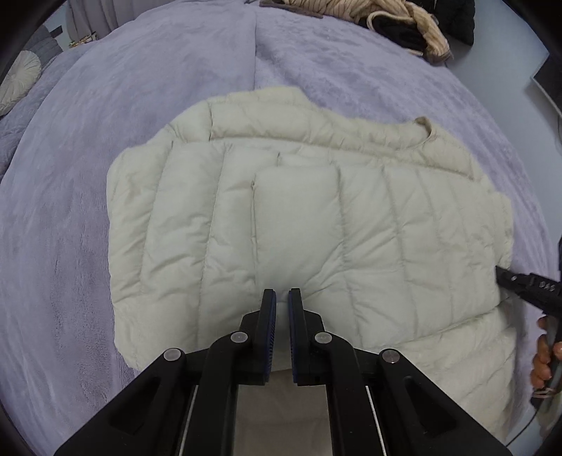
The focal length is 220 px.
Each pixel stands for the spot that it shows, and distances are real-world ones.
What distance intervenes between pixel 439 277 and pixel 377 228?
6.3cm

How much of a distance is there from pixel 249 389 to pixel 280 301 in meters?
0.06

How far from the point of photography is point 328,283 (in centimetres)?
12.6

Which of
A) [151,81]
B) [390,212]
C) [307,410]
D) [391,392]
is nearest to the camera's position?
[391,392]

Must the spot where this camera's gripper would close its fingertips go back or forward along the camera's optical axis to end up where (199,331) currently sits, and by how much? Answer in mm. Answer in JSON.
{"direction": "back", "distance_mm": 23}

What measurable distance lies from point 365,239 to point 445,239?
7.5cm

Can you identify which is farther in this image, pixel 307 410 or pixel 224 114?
pixel 224 114

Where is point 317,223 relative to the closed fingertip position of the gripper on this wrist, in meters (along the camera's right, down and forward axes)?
(0.021, -0.044, 0.001)

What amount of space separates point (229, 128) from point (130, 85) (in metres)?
0.21

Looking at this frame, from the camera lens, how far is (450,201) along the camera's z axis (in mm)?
149

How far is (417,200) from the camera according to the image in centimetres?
14.8

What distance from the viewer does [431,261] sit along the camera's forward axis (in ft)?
0.43

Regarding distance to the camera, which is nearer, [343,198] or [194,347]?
[194,347]

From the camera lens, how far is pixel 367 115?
0.22 meters

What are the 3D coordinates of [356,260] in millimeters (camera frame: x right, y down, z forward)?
(46, 13, 132)

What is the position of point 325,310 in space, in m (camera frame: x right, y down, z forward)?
(0.024, 0.041, 0.121)

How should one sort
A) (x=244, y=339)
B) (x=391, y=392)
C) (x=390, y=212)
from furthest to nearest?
(x=390, y=212), (x=244, y=339), (x=391, y=392)

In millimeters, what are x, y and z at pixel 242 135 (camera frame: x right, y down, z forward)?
(-32, -82, 155)

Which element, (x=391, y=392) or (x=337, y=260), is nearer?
(x=391, y=392)

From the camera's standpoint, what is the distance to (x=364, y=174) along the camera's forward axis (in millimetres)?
152

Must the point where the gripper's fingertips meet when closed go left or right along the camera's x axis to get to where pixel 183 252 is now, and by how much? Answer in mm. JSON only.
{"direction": "left", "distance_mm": 56}

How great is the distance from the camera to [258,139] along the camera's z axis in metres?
0.16

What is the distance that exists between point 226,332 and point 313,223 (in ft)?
0.27

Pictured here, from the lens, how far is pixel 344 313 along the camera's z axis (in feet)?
0.40

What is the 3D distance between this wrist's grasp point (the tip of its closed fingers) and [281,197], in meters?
0.06

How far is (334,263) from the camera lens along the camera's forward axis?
0.13 meters

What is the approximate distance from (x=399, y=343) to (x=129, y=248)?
0.613ft
